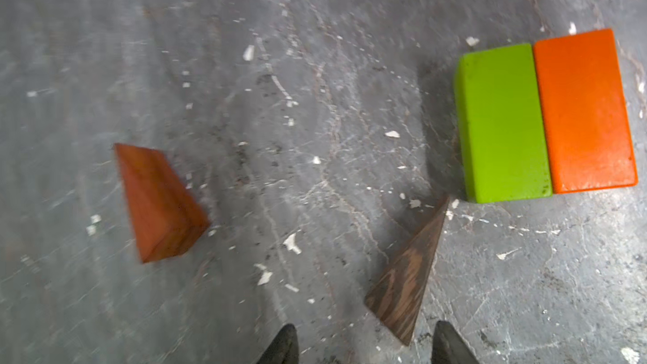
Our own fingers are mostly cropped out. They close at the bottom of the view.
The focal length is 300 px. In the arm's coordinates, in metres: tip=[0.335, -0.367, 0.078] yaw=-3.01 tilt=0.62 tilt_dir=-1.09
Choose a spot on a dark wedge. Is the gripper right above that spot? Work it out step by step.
Dark wedge: pixel (405, 275)
Where the gripper would land: (382, 310)
Offset right in the picture ≈ 0.010 m
Offset up in the picture ≈ 0.014 m
Picture right, in the arm's axes = (cos(yaw), sin(yaw)) = (cos(-3.01), sin(-3.01)) = (-0.991, -0.131)
Picture up, in the arm's axes = (-sin(yaw), cos(yaw)) = (0.131, -0.991)
Move = offset right · picture right + offset up · picture up = 0.010 · (-0.991, -0.131) + 0.014 · (0.131, -0.991) = (-0.008, -0.015) m
Goal = tip + move = (0.335, -0.367) + (-0.008, -0.015) = (0.327, -0.382) m
Distance to move = √((-0.008)² + (-0.015)²) = 0.017 m
Lined up (within 0.02 m)? 0.017 < 0.02, so yes
